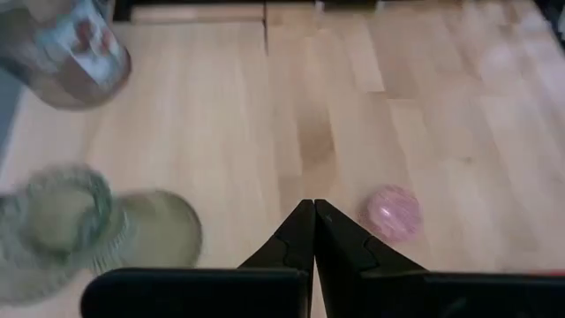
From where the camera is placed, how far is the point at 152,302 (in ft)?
0.118

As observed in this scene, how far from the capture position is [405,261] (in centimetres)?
6.2

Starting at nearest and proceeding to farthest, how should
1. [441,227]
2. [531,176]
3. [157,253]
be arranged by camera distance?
[157,253] < [441,227] < [531,176]

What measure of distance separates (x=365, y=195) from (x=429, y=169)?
0.099 meters

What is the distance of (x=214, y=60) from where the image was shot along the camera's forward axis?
248mm

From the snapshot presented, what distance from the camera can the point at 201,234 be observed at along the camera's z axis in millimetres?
194

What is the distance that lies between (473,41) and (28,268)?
622 millimetres

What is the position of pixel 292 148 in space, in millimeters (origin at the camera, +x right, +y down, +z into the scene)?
(10, -18, 382)

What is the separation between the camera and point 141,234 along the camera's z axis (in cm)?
17.1

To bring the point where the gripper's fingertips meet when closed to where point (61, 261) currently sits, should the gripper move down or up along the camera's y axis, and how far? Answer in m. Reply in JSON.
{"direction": "down", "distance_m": 0.039}

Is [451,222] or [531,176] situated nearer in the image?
[451,222]

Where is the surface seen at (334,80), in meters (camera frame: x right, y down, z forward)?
(0.074, -0.122, 0.429)

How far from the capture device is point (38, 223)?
15.6 centimetres

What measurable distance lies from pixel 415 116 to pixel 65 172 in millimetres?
412

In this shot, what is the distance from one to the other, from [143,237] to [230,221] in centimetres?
5.5

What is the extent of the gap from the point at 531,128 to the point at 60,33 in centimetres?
55.8

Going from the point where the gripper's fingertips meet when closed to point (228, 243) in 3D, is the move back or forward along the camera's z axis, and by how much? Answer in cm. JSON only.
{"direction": "forward", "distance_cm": 8.3}

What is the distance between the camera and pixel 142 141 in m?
0.216

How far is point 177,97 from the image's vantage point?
0.762ft

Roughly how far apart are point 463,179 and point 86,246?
416mm

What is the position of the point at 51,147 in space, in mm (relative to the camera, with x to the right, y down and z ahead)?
(-172, -11, 209)

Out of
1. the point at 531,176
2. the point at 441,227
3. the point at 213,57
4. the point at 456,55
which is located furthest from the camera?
the point at 456,55

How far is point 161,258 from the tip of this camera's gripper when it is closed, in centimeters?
11.2

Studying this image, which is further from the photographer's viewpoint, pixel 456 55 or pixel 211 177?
pixel 456 55

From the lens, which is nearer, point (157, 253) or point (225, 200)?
point (157, 253)

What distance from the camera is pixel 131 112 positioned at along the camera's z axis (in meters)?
0.224

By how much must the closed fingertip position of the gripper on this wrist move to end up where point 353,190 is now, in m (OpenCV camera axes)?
(0.077, 0.017, 0.255)
